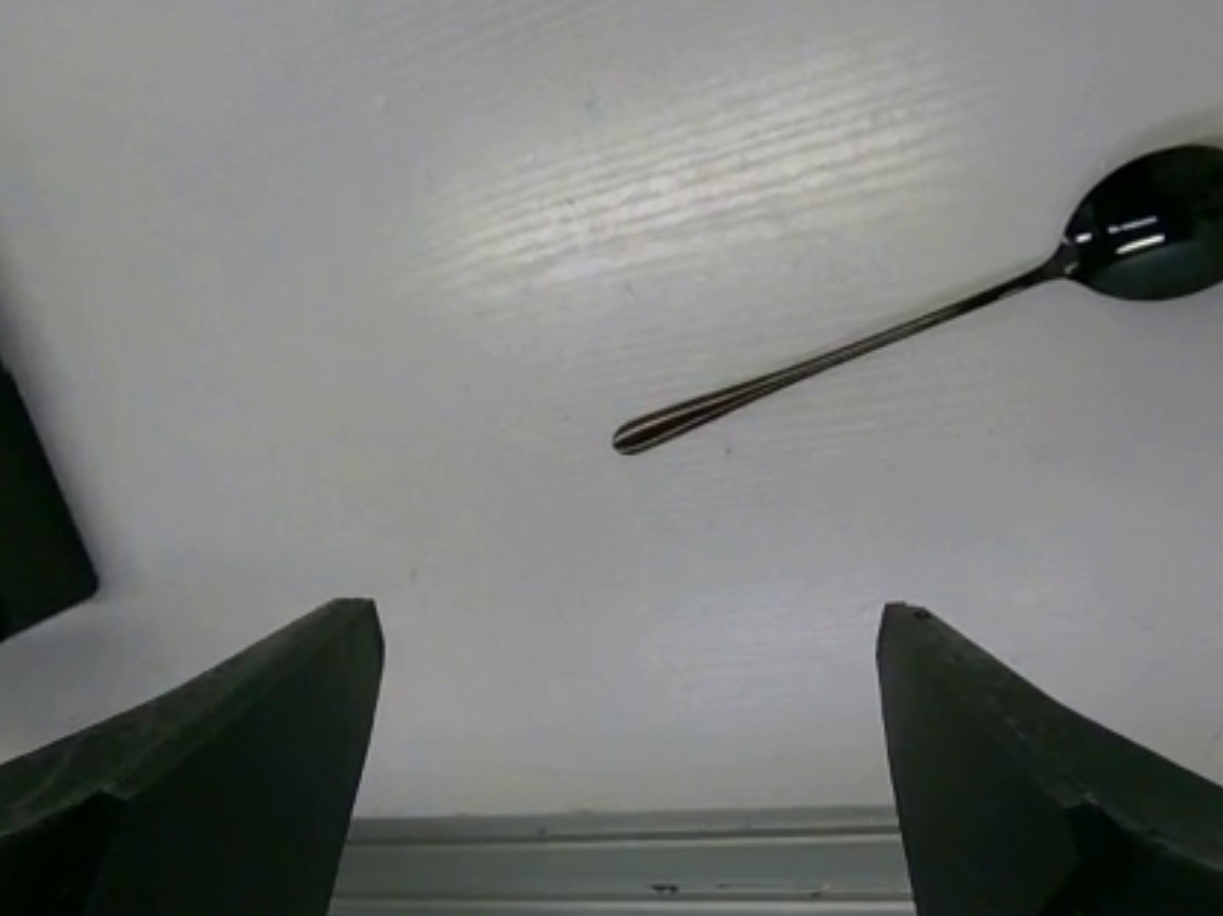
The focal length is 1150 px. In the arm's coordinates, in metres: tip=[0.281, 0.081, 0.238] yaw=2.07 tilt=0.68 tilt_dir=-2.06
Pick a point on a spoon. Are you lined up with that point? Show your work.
Spoon: at (1177, 220)
Where the gripper would land if lowered vertically: (957, 334)
Gap right in the picture ≈ 0.057 m
Gap up in the picture ≈ 0.037 m
Picture right, in the arm's axes = (cos(yaw), sin(yaw)) = (cos(2.07), sin(2.07)) = (-0.479, 0.878)
Picture up, in the arm's axes = (-sin(yaw), cos(yaw)) = (-0.878, -0.479)
Move = gap right · picture right + gap up · picture up = 0.057 · (-0.479, 0.878) + 0.037 · (-0.878, -0.479) = (-0.060, 0.032) m
Target = tip + move = (0.281, 0.081) + (-0.060, 0.032) = (0.221, 0.113) m
Distance to move = √((-0.060)² + 0.032²) = 0.068 m
Lined up (within 0.02 m)? 0.068 ≥ 0.02, so no
